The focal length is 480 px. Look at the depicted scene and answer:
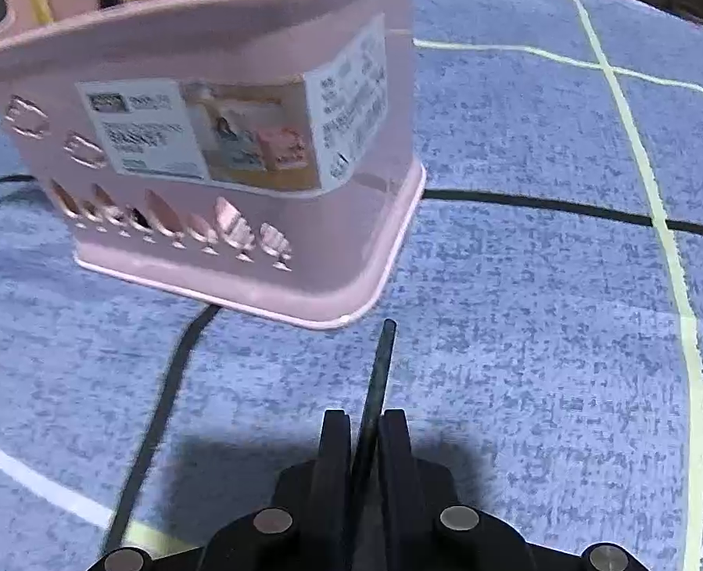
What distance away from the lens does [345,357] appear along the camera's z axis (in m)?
0.150

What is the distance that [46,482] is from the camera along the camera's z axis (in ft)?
0.428

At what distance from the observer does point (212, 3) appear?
8.1cm

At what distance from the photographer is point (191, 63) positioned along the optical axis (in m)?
0.095

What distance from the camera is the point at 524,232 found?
0.175 meters

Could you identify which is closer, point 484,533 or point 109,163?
point 484,533

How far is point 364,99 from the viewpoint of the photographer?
0.390 feet

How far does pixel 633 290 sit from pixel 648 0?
135.6 centimetres

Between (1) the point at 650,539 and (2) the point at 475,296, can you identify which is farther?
(2) the point at 475,296

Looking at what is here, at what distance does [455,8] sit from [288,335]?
300 mm

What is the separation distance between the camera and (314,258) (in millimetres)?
142

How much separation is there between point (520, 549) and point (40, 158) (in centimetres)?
18.8

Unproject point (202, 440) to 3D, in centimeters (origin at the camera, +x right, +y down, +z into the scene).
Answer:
(-4.6, 4.7, 13.7)

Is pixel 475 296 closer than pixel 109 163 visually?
No

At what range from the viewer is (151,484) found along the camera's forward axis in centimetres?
12.9

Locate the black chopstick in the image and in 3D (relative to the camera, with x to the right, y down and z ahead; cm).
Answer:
(380,375), at (0.9, 2.7, 14.5)

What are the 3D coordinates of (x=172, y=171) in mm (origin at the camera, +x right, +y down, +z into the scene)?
(-51, -33, 129)

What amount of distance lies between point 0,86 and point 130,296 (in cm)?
9.6
